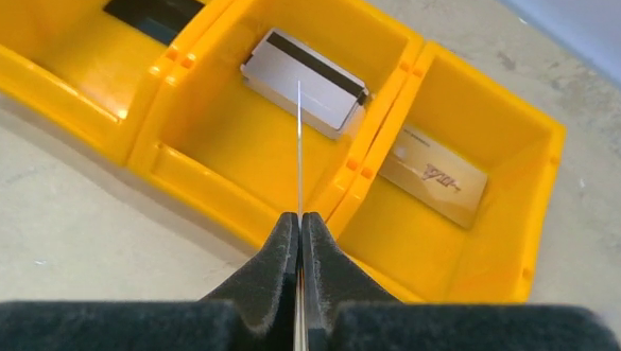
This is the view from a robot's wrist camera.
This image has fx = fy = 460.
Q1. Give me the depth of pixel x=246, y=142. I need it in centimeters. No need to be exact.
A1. 34 centimeters.

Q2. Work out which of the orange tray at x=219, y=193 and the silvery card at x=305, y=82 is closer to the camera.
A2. The orange tray, it seems.

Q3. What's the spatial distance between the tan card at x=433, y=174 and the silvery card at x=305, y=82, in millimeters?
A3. Estimated: 124 millimeters.

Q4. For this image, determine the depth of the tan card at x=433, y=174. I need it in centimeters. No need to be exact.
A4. Around 36 centimeters.

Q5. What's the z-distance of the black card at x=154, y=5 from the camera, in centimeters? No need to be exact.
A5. About 36 centimeters.

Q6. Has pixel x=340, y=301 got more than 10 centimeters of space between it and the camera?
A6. No

